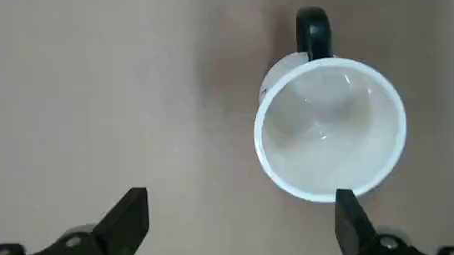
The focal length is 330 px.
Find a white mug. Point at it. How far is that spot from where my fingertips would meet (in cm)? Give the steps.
Where the fingertips would meet: pixel (243, 194), depth ≈ 15.6 cm
White mug: pixel (330, 122), depth ≈ 28.2 cm
Forward = object depth − fingertip depth = 28.2 − 15.6 = 12.6 cm
Right of the fingertips ≈ 6.9 cm
Down from the fingertips ≈ -2.2 cm
Straight-line distance = √(forward² + right² + down²) = √(12.6² + 6.9² + (-2.2)²) = 14.5 cm
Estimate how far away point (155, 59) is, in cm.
26.9
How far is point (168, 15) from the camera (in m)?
0.261
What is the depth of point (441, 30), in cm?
27.0
